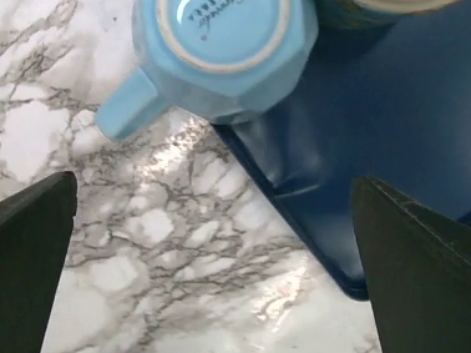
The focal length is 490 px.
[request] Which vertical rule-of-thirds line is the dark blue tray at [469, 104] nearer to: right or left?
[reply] right
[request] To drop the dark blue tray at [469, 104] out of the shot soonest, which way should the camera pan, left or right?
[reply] left
